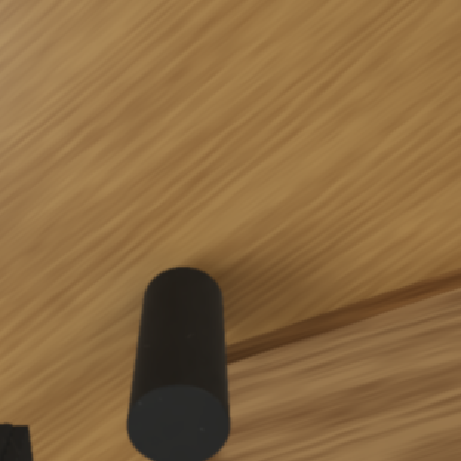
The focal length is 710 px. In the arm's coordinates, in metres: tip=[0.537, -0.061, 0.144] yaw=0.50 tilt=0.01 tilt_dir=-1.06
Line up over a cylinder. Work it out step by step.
Cylinder: at (180, 371)
Spot straight below the gripper: (260, 130)
Error right in the picture ≈ -0.029 m
Error up in the picture ≈ -0.057 m
Picture right, in the arm's axes = (cos(yaw), sin(yaw)) = (cos(0.50), sin(0.50)) = (0.878, 0.479)
Picture up, in the arm's axes = (-sin(yaw), cos(yaw)) = (-0.479, 0.878)
Move = error right * picture right + error up * picture up = -0.029 * (0.878, 0.479) + (-0.057) * (-0.479, 0.878) = (0.002, -0.064) m
New position = tip + move = (0.537, -0.061) + (0.002, -0.064) = (0.539, -0.125) m
Distance to move = sqrt(0.002^2 + (-0.064)^2) = 0.064 m
Lined up already (within 0.02 m)? 0.064 >= 0.02, so no
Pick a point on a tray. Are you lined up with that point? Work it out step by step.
Tray: at (408, 398)
Spot straight below the gripper: (260, 130)
Error right in the picture ≈ 0.069 m
Error up in the picture ≈ -0.122 m
Picture right, in the arm's axes = (cos(yaw), sin(yaw)) = (cos(0.50), sin(0.50)) = (0.878, 0.479)
Picture up, in the arm's axes = (-sin(yaw), cos(yaw)) = (-0.479, 0.878)
Move = error right * picture right + error up * picture up = 0.069 * (0.878, 0.479) + (-0.122) * (-0.479, 0.878) = (0.119, -0.074) m
New position = tip + move = (0.537, -0.061) + (0.119, -0.074) = (0.656, -0.135) m
Distance to move = sqrt(0.119^2 + (-0.074)^2) = 0.140 m
Lined up (within 0.02 m)? 0.140 >= 0.02, so no
